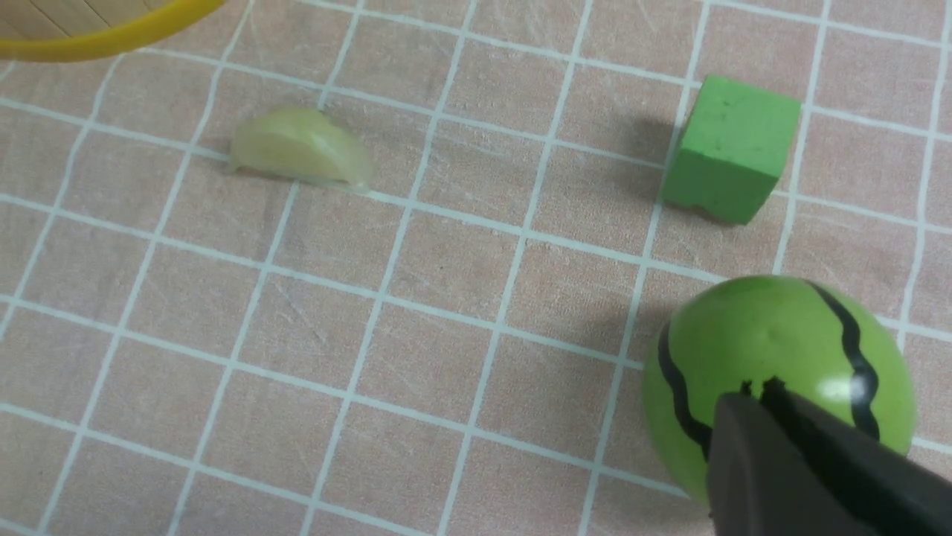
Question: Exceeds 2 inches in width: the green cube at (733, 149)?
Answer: no

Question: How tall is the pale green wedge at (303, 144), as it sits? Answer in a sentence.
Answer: In this pose, the height of the pale green wedge at (303, 144) is 1.0 inches.

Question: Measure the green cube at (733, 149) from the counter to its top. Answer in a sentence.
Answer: As it sits, the green cube at (733, 149) is 1.5 inches tall.

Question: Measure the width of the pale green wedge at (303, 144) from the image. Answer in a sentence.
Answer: For the pale green wedge at (303, 144), the width is 1.2 inches.

